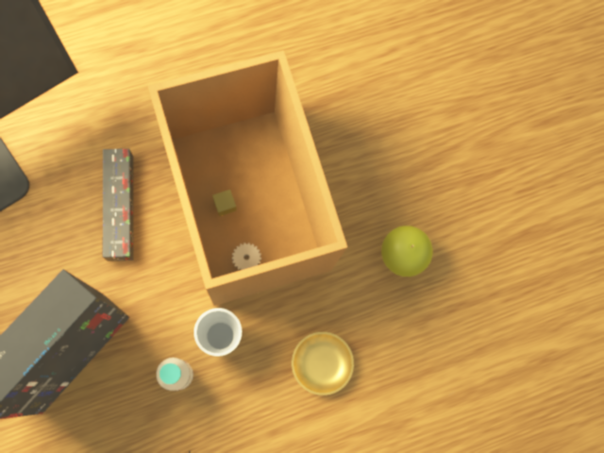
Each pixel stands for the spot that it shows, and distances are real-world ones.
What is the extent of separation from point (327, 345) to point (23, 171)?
574mm

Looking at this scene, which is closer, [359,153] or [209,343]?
[209,343]

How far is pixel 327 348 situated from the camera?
122.7 centimetres

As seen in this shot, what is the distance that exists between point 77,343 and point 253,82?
0.457 m

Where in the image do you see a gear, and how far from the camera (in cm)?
(244, 252), 124.1 cm

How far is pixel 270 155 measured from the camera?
128.9cm

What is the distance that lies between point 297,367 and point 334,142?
1.259ft

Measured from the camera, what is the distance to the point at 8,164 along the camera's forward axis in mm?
1250

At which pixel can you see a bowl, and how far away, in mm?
(323, 363), 1222 mm

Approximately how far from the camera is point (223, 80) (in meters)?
1.108

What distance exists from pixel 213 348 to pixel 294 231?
9.15 inches

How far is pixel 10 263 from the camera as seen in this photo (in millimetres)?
1227

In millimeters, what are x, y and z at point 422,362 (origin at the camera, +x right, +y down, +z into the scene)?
(195, 221, 1236)

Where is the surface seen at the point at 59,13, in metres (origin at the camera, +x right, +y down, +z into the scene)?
(-0.419, -0.369, 1.320)

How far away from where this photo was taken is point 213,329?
122.2 centimetres

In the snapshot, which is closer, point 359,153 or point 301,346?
point 301,346

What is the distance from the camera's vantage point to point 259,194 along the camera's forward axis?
50.13 inches

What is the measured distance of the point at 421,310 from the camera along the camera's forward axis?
125.4cm

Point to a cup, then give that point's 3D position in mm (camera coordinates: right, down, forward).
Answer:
[217, 331], at (-135, 169, 1221)

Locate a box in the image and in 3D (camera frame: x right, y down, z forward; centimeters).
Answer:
(53,343), at (-30.7, 14.5, 94.2)
